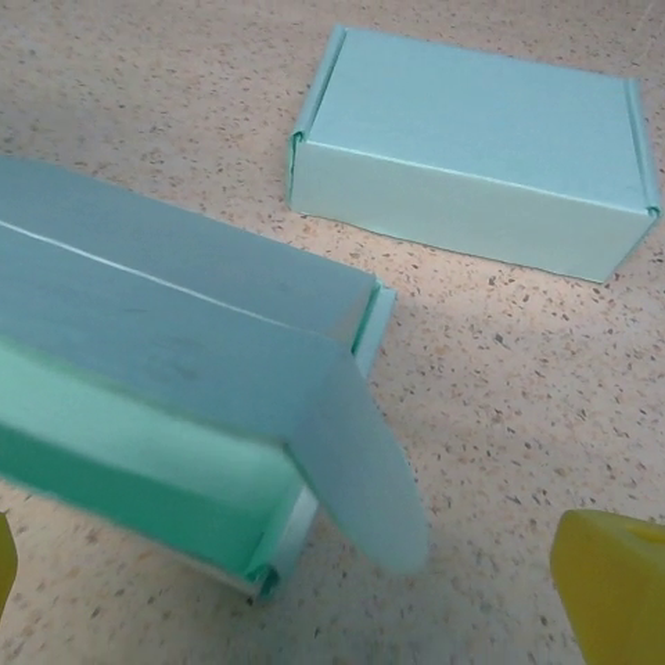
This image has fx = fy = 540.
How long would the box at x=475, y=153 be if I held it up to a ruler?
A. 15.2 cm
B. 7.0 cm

A

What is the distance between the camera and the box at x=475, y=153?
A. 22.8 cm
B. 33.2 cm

A

